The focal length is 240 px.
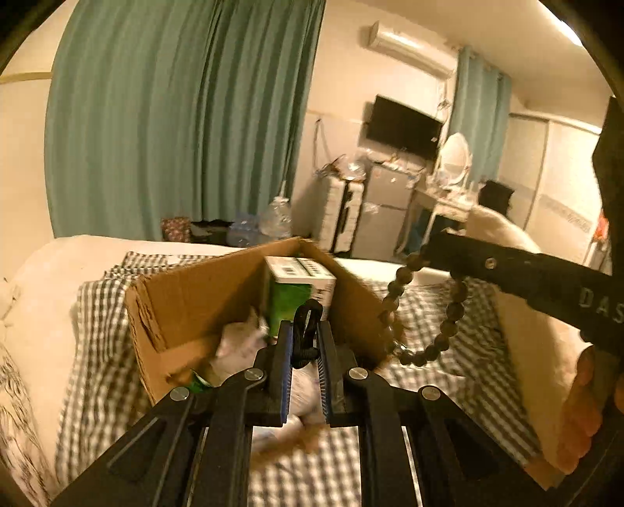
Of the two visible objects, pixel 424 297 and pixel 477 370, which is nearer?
pixel 477 370

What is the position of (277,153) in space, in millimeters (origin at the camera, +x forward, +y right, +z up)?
(1916, -221, 976)

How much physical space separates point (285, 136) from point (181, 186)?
3.213ft

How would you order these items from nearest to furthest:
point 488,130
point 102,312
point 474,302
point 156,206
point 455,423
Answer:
point 455,423 → point 102,312 → point 474,302 → point 156,206 → point 488,130

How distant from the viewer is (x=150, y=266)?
18.58 inches

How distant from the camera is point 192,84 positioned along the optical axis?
52.88 inches

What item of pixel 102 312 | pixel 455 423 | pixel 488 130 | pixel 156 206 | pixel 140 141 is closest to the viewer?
pixel 455 423

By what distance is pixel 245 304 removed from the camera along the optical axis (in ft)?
1.216

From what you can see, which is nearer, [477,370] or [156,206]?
[477,370]

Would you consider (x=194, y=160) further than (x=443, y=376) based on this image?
Yes

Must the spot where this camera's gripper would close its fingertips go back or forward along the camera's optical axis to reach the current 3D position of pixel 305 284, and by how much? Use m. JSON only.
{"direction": "forward", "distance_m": 0.167}

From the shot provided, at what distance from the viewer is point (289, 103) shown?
1674mm

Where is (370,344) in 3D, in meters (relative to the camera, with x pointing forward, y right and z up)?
(0.301, 0.090, -0.105)

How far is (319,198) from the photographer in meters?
1.923

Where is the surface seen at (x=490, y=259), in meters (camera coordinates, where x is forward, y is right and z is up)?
(0.078, 0.078, 0.003)

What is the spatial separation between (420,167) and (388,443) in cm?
240.7

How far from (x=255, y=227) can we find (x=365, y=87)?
1.552 metres

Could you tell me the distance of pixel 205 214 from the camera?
82.55 inches

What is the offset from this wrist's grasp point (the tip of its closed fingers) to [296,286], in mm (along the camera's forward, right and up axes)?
(164, -8, 10)

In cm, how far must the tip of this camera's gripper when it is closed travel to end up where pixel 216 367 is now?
18.8

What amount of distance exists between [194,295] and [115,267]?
329 mm

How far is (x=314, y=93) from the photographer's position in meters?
1.643

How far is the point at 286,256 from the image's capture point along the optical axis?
1.237 ft

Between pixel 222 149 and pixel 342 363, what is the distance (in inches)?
85.81

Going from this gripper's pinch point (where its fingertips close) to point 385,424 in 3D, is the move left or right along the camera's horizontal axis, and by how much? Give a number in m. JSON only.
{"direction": "right", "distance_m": 0.023}

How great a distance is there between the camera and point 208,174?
1.906 meters

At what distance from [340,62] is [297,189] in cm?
126.5
